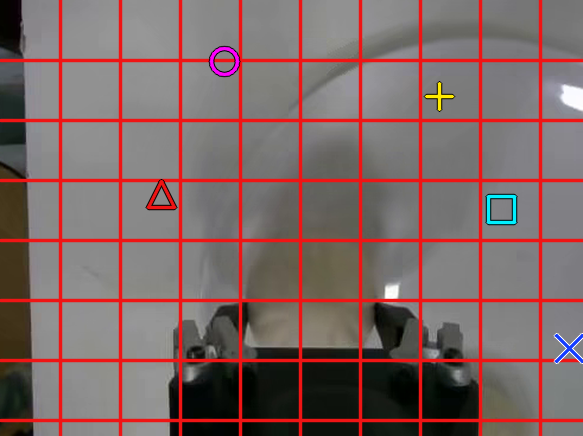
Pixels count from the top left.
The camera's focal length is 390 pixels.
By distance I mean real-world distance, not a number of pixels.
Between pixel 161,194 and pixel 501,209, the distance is 22.0 centimetres.
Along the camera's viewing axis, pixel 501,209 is 24.1 centimetres out.
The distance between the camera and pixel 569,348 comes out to 24.3 centimetres.
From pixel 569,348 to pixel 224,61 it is 28.9 centimetres.
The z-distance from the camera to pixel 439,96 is 23.3 centimetres.
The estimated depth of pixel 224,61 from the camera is 25.6 centimetres.
